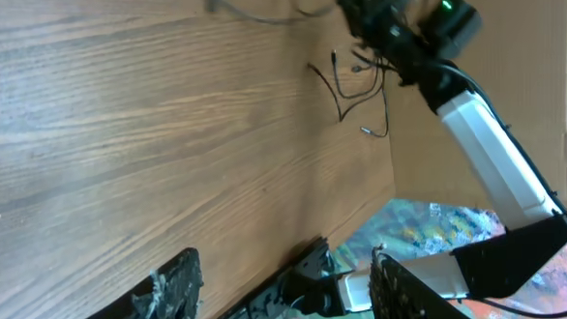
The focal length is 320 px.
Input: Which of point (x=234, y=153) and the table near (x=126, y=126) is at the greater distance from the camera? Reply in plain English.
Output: Seen from the camera, of point (x=234, y=153) and the table near (x=126, y=126) the further one is point (x=234, y=153).
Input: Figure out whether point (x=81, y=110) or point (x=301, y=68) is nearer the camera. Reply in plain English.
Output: Between point (x=81, y=110) and point (x=301, y=68), the nearer to the camera turns out to be point (x=81, y=110).
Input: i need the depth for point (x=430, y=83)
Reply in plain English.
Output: Looking through the camera, point (x=430, y=83) is about 43 cm away.
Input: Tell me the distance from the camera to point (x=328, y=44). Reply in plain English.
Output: The image puts point (x=328, y=44) at a depth of 74 cm.
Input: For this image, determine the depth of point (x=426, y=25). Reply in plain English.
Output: Point (x=426, y=25) lies at roughly 45 cm from the camera.
